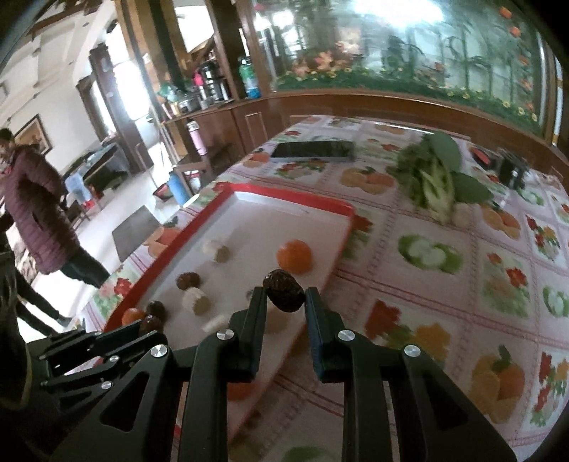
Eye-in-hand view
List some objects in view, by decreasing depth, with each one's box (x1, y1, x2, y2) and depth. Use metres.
1. blue bottle: [167, 172, 191, 206], 1.553 m
2. wooden chair: [172, 144, 233, 197], 1.321 m
3. orange fruit: [249, 151, 270, 163], 0.433 m
4. black smartphone: [270, 140, 355, 162], 0.389 m
5. orange fruit: [367, 172, 395, 187], 0.321 m
6. orange fruit: [156, 227, 181, 246], 0.312 m
7. red-rimmed white tray: [105, 184, 354, 438], 0.298 m
8. orange fruit: [276, 240, 313, 274], 0.212 m
9. orange fruit: [227, 382, 255, 401], 0.138 m

